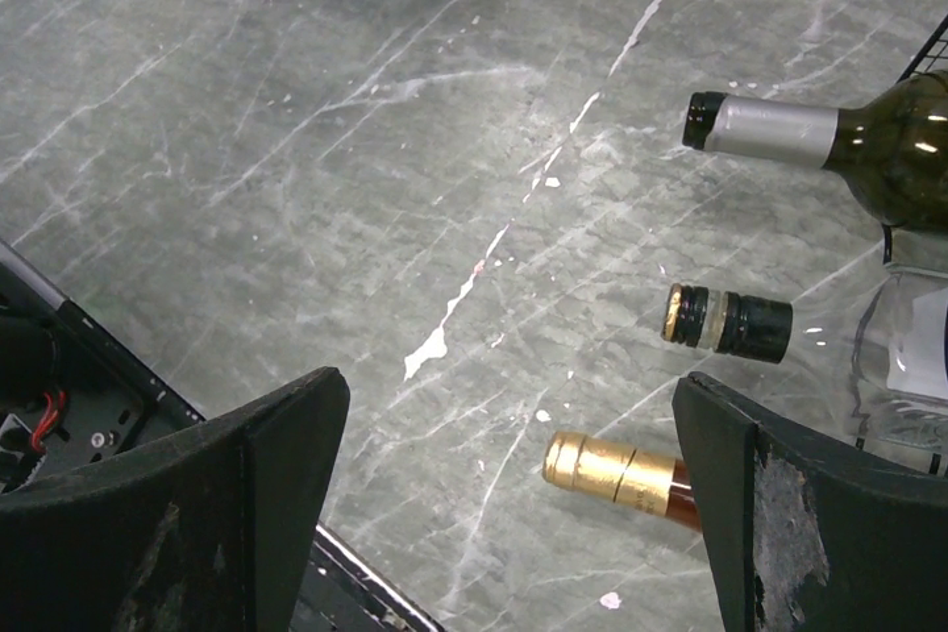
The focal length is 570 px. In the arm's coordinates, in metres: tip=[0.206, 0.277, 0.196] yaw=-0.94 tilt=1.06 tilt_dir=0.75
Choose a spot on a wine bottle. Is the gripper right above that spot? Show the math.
Wine bottle: pixel (601, 468)
Where the gripper would land: (590, 402)
Error right in the picture ≈ 0.010 m
Error up in the picture ≈ -0.032 m
Picture right, in the arm's axes = (cos(yaw), sin(yaw)) = (cos(-0.94), sin(-0.94)) = (0.590, -0.808)
Picture up, in the arm's axes = (-sin(yaw), cos(yaw)) = (0.808, 0.590)
Move = error right · picture right + error up · picture up = 0.010 · (0.590, -0.808) + (-0.032) · (0.808, 0.590) = (-0.020, -0.027) m
Target = tip + move = (0.206, 0.277) + (-0.020, -0.027) = (0.186, 0.250) m
Length of the move = √((-0.020)² + (-0.027)²) = 0.034 m
Lined up (within 0.02 m)? 0.034 ≥ 0.02, so no
